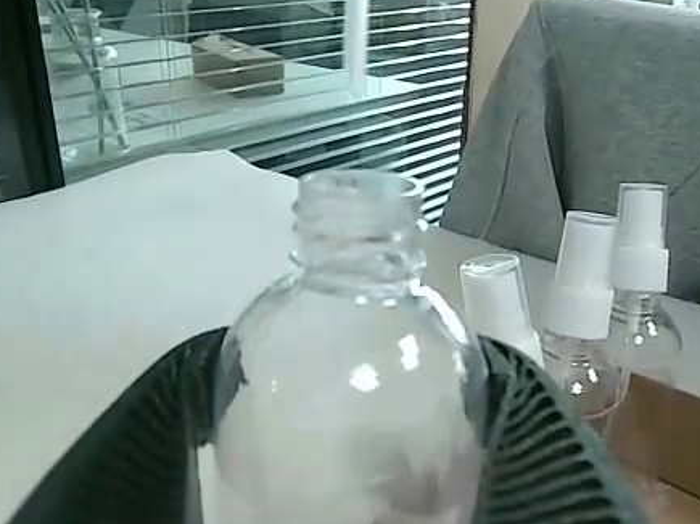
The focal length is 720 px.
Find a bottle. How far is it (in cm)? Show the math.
Position in the image: (351, 372)
Opposite edges: (214, 401), (485, 401)
Span in pixels = 485 - 214 = 271 px
Physical span ≈ 4.4 cm
Distance from the camera = focal length · physical span / span in pixels = 720 · 4.4 / 271 = 11.7 cm
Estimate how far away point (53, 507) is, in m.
0.087
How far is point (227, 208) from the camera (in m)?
0.666
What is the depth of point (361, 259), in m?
0.111
